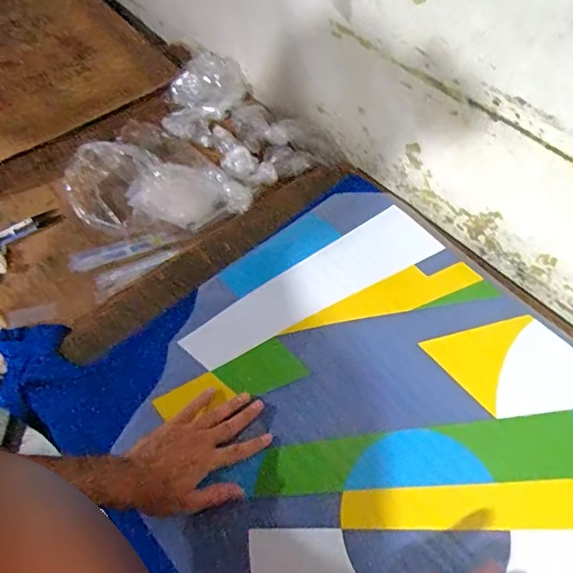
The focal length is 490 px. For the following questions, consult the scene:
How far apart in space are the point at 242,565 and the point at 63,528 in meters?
0.186

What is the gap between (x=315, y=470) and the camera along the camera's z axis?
1.995 feet

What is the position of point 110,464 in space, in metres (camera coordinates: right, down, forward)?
(-0.182, 0.184, 0.547)

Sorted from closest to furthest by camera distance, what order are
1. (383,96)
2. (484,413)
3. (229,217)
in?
(484,413) → (383,96) → (229,217)

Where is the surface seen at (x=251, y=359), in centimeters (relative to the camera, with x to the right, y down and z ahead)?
(-4.7, 9.7, 68.3)

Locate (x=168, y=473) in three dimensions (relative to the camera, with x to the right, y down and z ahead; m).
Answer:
(-0.126, 0.199, 0.561)

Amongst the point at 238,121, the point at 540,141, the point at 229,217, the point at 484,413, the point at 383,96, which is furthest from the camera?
the point at 238,121

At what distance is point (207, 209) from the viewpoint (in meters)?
0.853

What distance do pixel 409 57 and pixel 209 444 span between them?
581 mm

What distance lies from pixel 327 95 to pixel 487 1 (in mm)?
349

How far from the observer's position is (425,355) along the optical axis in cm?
69.0

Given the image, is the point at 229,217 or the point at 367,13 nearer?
the point at 367,13

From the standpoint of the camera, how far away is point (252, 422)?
0.640m

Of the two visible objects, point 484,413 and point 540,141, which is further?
point 484,413

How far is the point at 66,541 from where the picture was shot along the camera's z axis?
517 millimetres

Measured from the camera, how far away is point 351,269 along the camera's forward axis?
0.782 meters

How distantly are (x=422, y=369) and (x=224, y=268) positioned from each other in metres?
0.326

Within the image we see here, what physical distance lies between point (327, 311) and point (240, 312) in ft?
0.413

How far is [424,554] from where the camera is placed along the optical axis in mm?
560

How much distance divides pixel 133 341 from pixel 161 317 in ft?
0.162

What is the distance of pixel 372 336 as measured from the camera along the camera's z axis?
69.5 cm

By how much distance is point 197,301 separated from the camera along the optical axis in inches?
29.01

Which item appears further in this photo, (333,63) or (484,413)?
(333,63)
